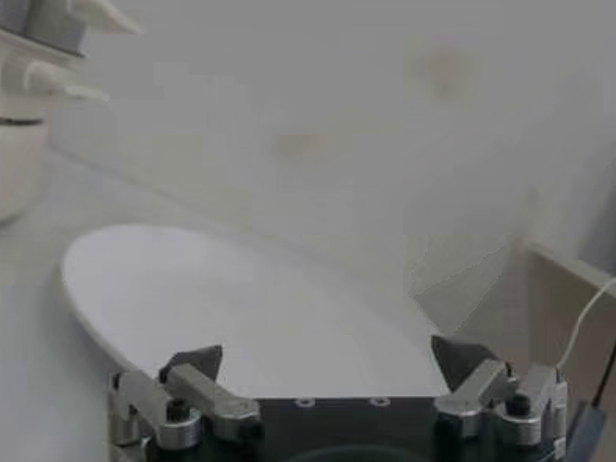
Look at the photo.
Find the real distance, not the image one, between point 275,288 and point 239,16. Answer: Roughly 386 mm.
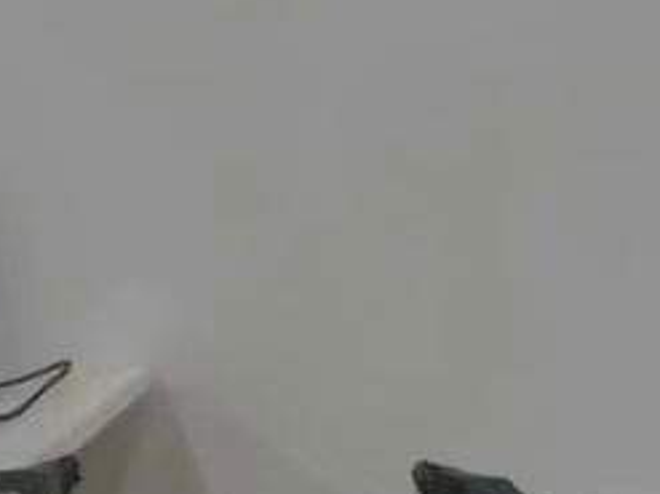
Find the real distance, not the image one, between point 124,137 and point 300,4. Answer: Roughly 179 mm.
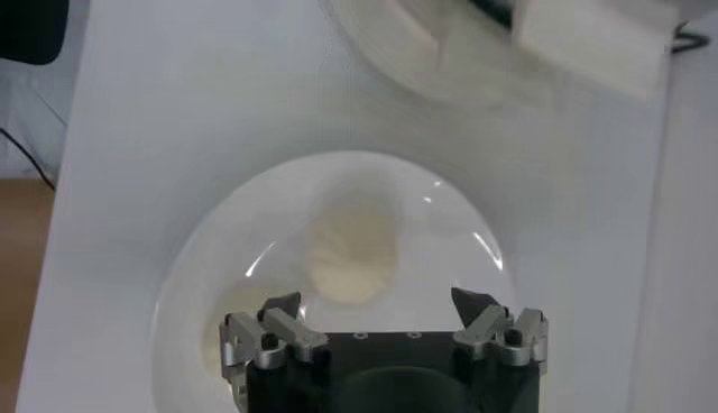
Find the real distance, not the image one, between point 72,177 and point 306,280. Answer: Roughly 194 mm.
